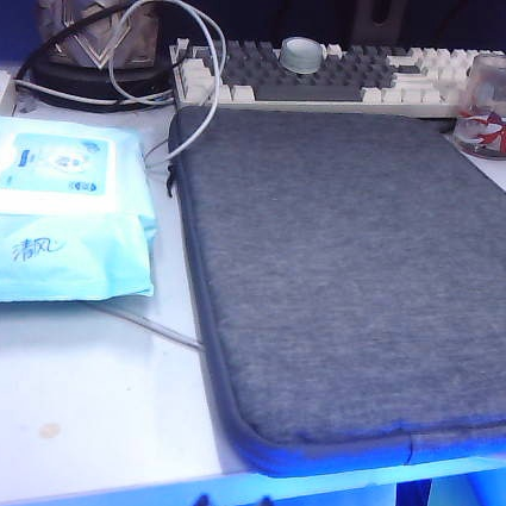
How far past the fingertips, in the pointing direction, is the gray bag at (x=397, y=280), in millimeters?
228
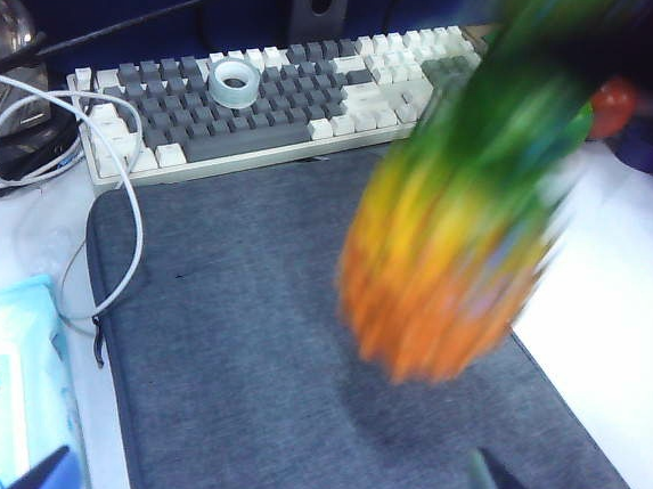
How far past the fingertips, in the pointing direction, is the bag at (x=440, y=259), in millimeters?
126
